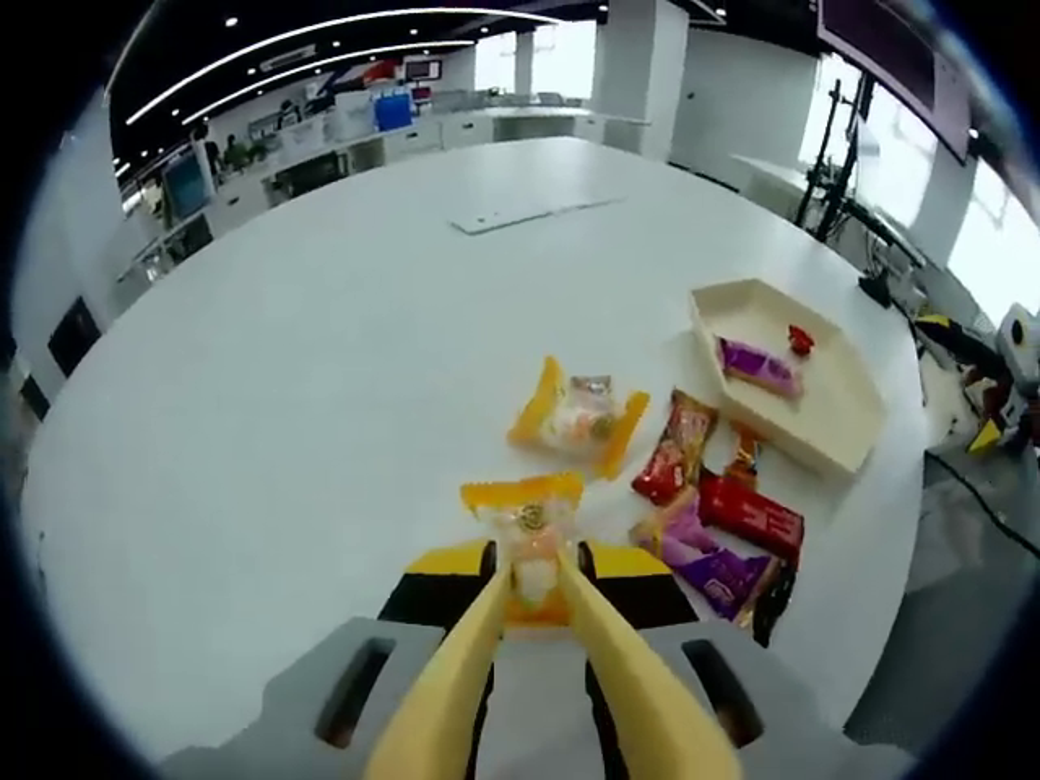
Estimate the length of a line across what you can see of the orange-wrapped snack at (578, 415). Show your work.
Real span ≈ 5.7 cm
Opposite edges: (532, 398), (631, 436)
Apparent span = √((631 − 532)² + (436 − 398)²) = 106 px
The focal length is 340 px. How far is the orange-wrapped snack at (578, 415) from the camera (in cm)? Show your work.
Distance = focal length × real span ÷ apparent span = 340 × 5.7 ÷ 106 = 18.3 cm
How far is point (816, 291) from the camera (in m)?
0.366
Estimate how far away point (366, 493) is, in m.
0.175
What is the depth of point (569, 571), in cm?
8.7
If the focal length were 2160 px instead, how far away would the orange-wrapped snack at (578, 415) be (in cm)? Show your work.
Distance = focal length × real span ÷ apparent span = 2160 × 5.7 ÷ 106 = 116.2 cm
